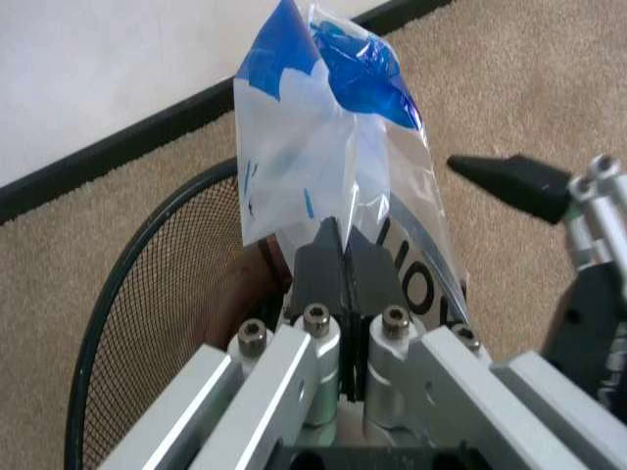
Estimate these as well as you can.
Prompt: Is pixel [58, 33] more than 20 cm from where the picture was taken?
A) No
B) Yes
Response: B

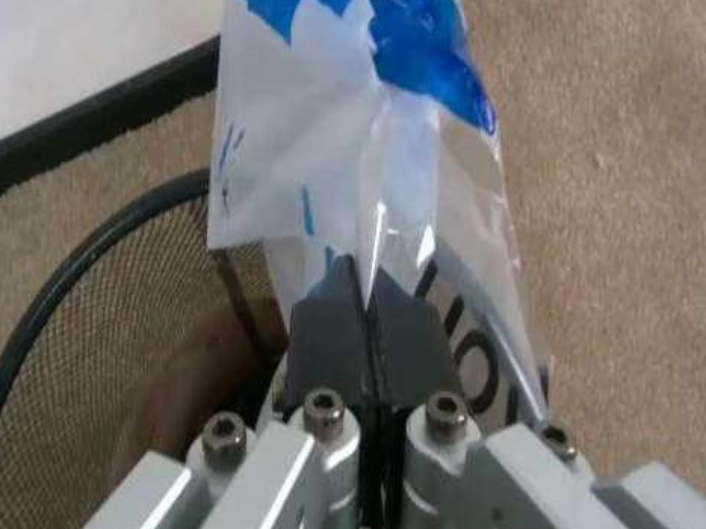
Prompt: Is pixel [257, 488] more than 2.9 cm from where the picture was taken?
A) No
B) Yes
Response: B

